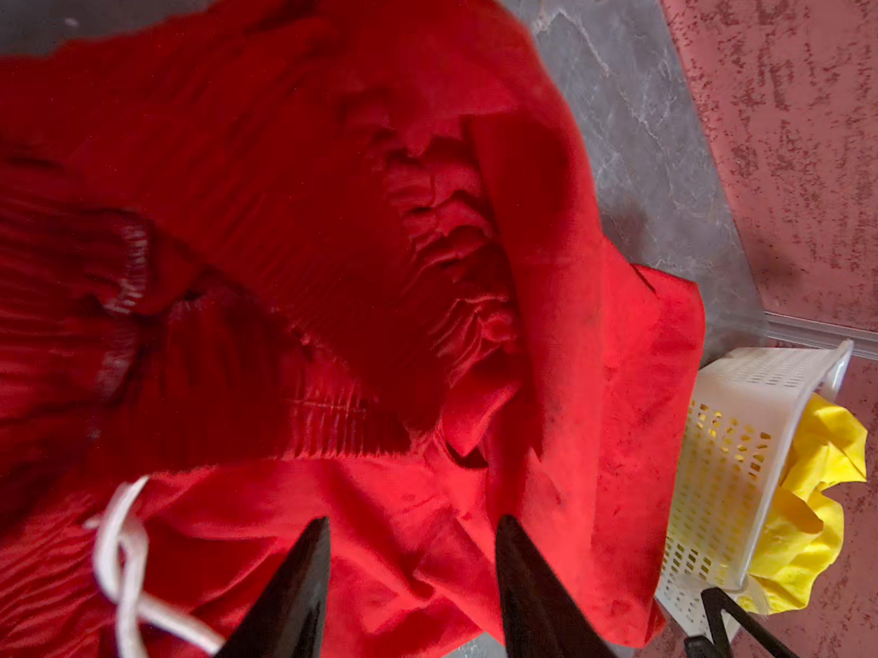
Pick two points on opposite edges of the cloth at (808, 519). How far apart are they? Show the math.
True span ≈ 24.0 cm
Endpoints: (776, 612), (846, 410)
Apparent span = √((846 − 776)² + (612 − 410)²) = 214 px
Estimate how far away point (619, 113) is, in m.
0.246
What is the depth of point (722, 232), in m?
0.404
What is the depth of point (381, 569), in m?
0.185
